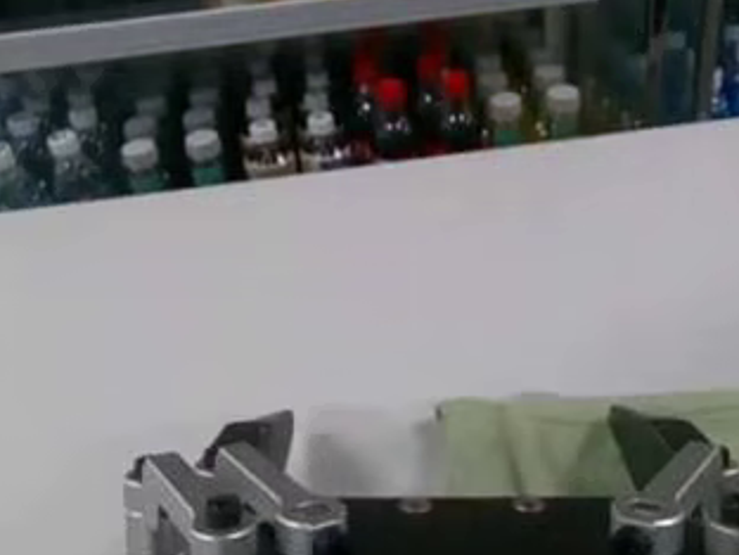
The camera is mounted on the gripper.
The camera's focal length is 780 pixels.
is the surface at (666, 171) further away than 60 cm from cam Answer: no
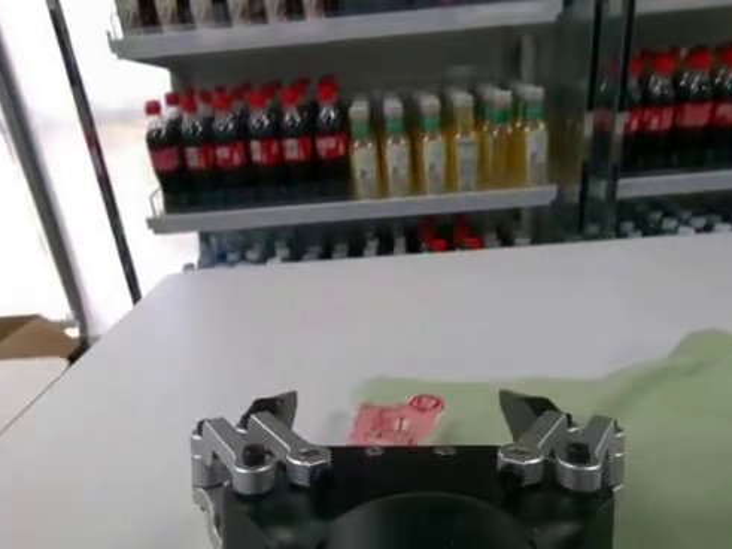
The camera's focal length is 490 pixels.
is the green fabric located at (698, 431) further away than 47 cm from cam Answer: no
